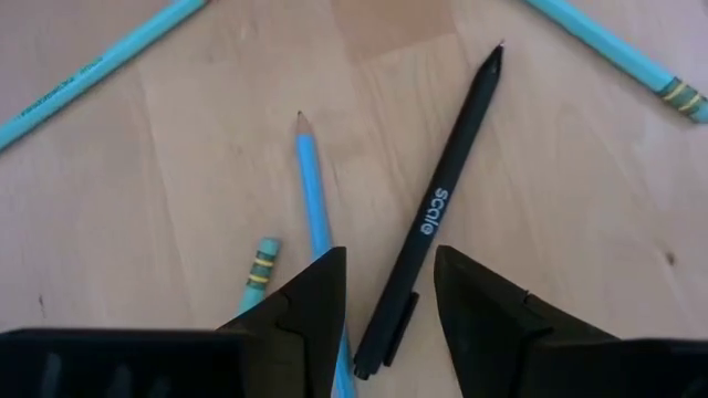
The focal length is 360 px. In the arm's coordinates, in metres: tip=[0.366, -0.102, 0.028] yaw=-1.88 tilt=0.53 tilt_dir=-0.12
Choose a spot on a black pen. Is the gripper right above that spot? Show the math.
Black pen: at (396, 302)
Going straight down, the gripper lands at: (392, 265)
Error right in the picture ~ 0.001 m
Error up in the picture ~ -0.014 m
Picture right, in the arm's axes = (cos(yaw), sin(yaw)) = (cos(-1.88), sin(-1.88)) = (-0.304, -0.953)
Picture up, in the arm's axes = (-sin(yaw), cos(yaw)) = (0.953, -0.304)
Move = error right * picture right + error up * picture up = 0.001 * (-0.304, -0.953) + (-0.014) * (0.953, -0.304) = (-0.014, 0.003) m
New position = tip + move = (0.366, -0.102) + (-0.014, 0.003) = (0.352, -0.099) m
Length of the move = sqrt((-0.014)**2 + 0.003**2) = 0.014 m
Lined up (within 0.02 m)? 0.014 < 0.02, so yes
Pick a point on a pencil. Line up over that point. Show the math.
Pencil: at (315, 208)
Going straight down, the gripper lands at: (392, 265)
Error right in the picture ~ -0.030 m
Error up in the picture ~ 0.023 m
Picture right, in the arm's axes = (cos(yaw), sin(yaw)) = (cos(-1.88), sin(-1.88)) = (-0.304, -0.953)
Picture up, in the arm's axes = (-sin(yaw), cos(yaw)) = (0.953, -0.304)
Move = error right * picture right + error up * picture up = -0.030 * (-0.304, -0.953) + 0.023 * (0.953, -0.304) = (0.031, 0.022) m
New position = tip + move = (0.366, -0.102) + (0.031, 0.022) = (0.397, -0.080) m
Length of the move = sqrt(0.031**2 + 0.022**2) = 0.038 m
Lined up before the move (within 0.02 m)? 0.038 >= 0.02, so no
